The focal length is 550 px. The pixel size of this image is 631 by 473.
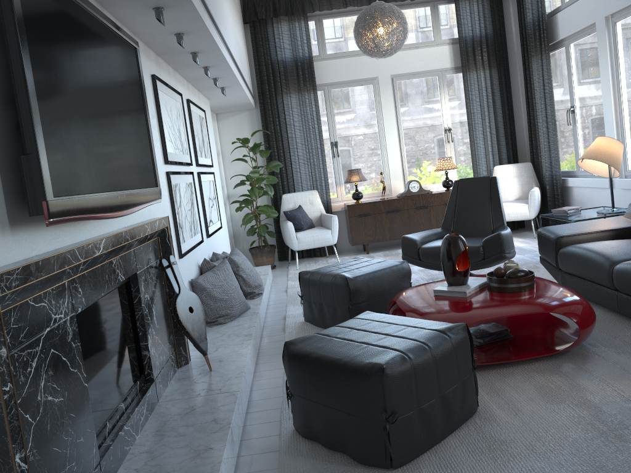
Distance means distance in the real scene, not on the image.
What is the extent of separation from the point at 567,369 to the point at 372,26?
11.6ft

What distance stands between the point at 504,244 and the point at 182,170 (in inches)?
90.7

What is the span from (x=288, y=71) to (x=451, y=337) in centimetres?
498

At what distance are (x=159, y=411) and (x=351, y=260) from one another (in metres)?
2.01

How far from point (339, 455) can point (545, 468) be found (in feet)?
2.30

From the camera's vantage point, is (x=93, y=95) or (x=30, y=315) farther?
(x=93, y=95)

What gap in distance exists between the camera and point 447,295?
9.45ft

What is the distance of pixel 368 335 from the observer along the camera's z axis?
2.16m

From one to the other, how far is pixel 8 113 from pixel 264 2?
17.7ft

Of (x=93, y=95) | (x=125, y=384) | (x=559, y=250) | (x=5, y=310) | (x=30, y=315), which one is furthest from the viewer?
(x=559, y=250)

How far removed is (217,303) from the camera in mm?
3503

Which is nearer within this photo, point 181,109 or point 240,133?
point 181,109

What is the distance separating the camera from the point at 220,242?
4.99m

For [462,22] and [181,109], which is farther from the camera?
[462,22]

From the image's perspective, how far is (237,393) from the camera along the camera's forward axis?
233cm

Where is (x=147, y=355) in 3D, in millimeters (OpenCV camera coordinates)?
(-714, 597, 2320)

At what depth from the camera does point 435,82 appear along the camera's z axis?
674 centimetres

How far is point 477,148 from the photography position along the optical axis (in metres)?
6.67

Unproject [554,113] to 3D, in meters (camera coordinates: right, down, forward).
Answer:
(2.58, -1.10, 5.91)

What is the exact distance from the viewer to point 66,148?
1.54m

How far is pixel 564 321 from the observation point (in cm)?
299

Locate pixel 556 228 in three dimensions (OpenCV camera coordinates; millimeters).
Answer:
(1696, 96, 3849)

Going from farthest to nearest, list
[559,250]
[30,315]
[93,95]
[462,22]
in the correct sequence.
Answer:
[462,22], [559,250], [93,95], [30,315]
